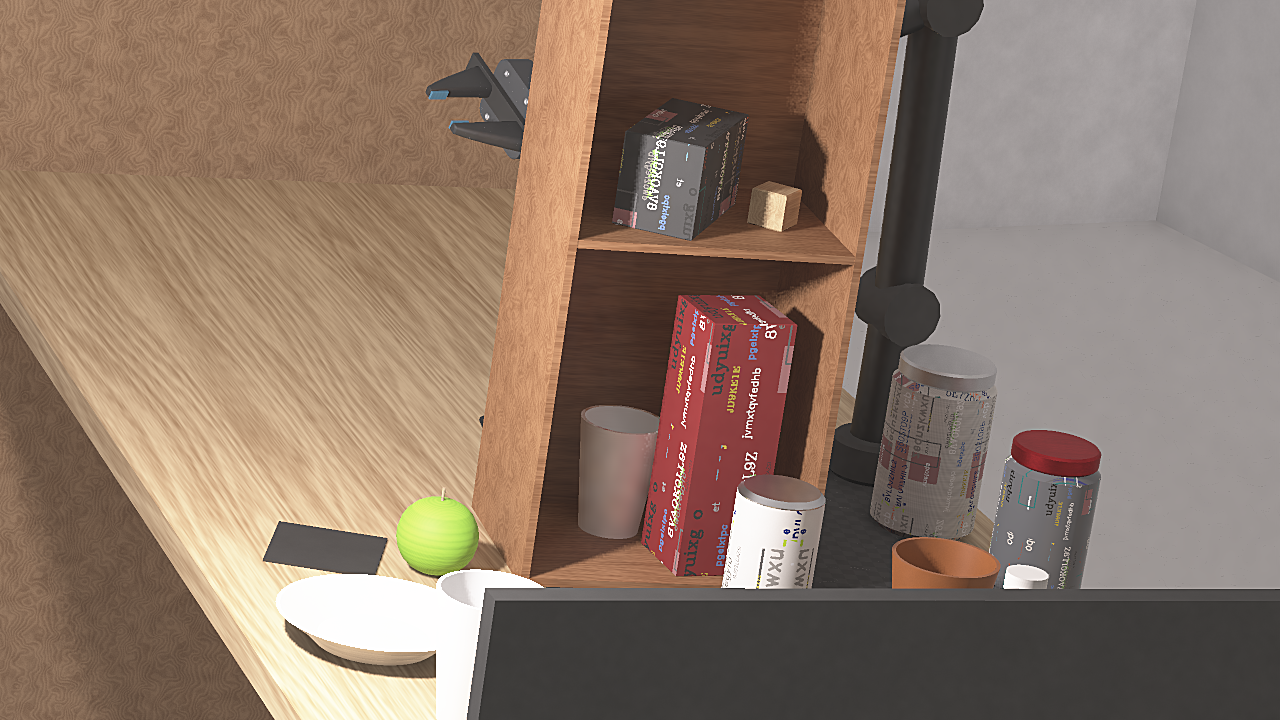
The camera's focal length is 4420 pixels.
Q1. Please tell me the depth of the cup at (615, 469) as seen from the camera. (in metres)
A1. 3.43

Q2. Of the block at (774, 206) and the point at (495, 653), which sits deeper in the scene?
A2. block at (774, 206)

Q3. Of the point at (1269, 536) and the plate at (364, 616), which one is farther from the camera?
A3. point at (1269, 536)

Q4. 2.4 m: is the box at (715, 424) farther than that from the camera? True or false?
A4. True.

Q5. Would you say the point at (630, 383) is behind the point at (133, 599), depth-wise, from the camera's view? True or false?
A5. False.

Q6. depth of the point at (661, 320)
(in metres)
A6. 3.49

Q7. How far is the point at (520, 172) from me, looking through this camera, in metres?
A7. 3.41

